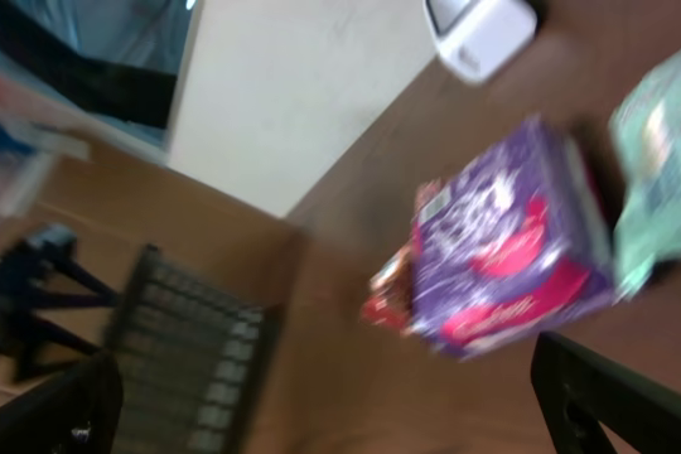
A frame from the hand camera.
Cutting a taut straight cable from the camera to each object, which object, the white rounded barcode scanner seen at column 483, row 29 or the pale teal soft pouch seen at column 667, row 117, gets the longer cable?
Answer:
the white rounded barcode scanner
Sweeping a ruler's edge bottom-to-top across the picture, which object does it meet first, the purple foil snack packet seen at column 513, row 264 or the pale teal soft pouch seen at column 667, row 117?
Answer:
the purple foil snack packet
Should the gripper head left in the camera's view if it wants to get sideways closer to the purple foil snack packet seen at column 513, row 264?
Answer:
no
If you read the photo like a line of English text, does the purple foil snack packet seen at column 513, row 264 come after or before the middle?
Answer:
after
After applying np.flipud to the image, which would appear lower, the pale teal soft pouch seen at column 667, row 117 or the purple foil snack packet seen at column 513, row 264?
Answer:
the pale teal soft pouch
If this image were rotated 180 degrees, which side of the gripper would the pale teal soft pouch seen at column 667, row 117 be on, left or right?
Answer:
left
